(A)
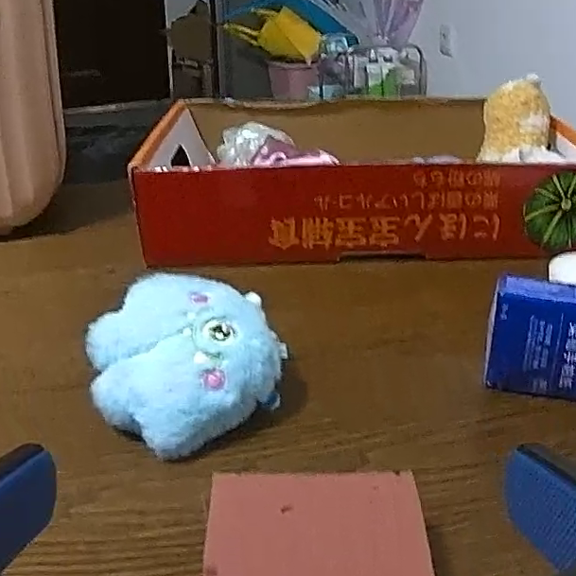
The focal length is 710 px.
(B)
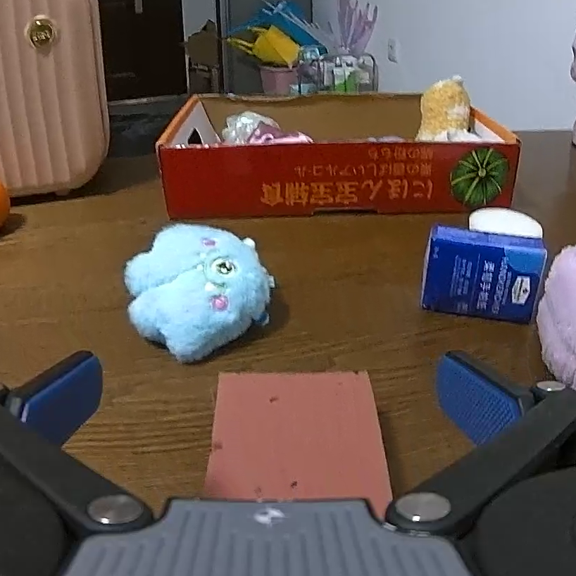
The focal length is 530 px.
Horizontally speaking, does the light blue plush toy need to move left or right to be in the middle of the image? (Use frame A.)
right
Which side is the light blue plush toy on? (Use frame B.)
left
